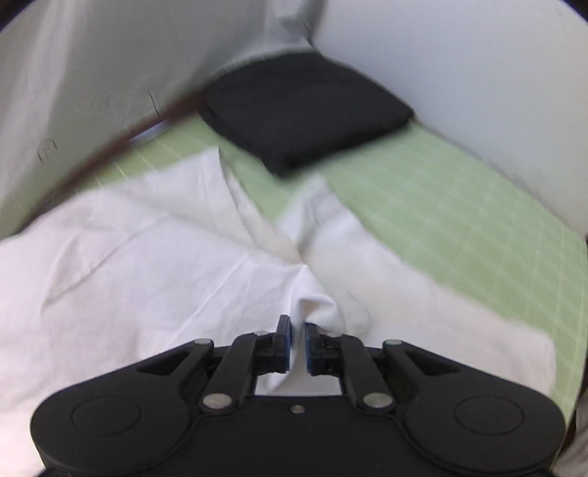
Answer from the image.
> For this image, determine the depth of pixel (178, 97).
Pixel (178, 97) sits about 35.7 centimeters away.
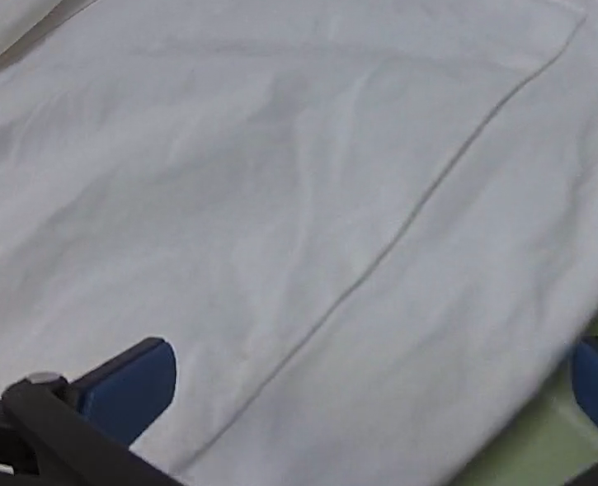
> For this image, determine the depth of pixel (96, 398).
Pixel (96, 398) sits about 10.0 centimeters away.
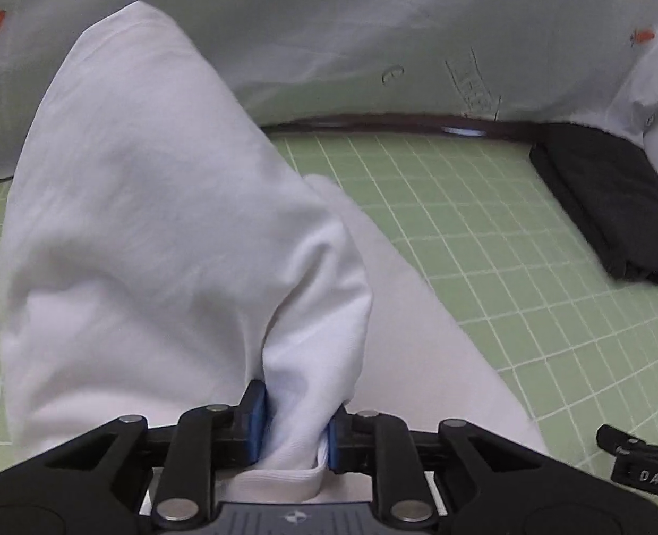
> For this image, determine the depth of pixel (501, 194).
Pixel (501, 194) sits about 41.2 centimeters away.
